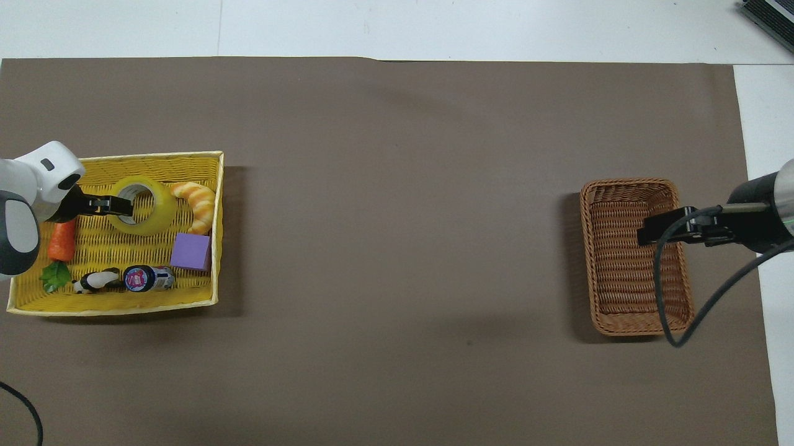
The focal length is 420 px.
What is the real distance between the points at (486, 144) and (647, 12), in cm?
49.2
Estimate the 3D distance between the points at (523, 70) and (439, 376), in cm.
67.3
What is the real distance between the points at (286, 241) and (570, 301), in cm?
59.2
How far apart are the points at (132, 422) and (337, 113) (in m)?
0.73
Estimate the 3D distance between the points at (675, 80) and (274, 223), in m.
0.92
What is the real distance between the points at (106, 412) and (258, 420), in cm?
29.0
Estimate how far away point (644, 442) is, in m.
0.82
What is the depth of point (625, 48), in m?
0.94
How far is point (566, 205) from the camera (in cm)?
89.2
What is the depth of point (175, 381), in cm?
82.0
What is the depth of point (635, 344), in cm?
85.3
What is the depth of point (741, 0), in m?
0.96
